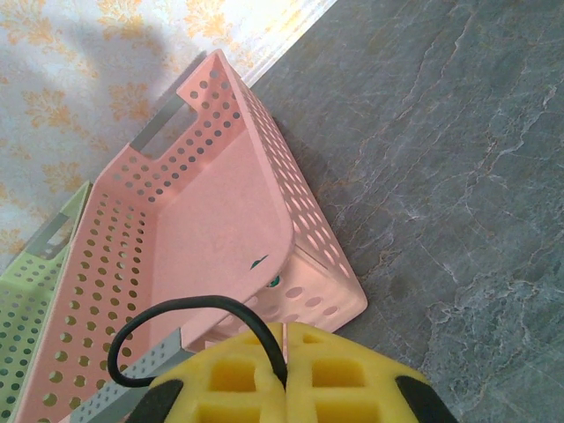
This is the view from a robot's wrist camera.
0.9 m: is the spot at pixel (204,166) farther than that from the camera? no
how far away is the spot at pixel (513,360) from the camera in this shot 0.135 m
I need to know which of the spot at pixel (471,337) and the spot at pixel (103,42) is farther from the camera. the spot at pixel (103,42)
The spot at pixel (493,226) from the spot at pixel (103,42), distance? 0.431 m
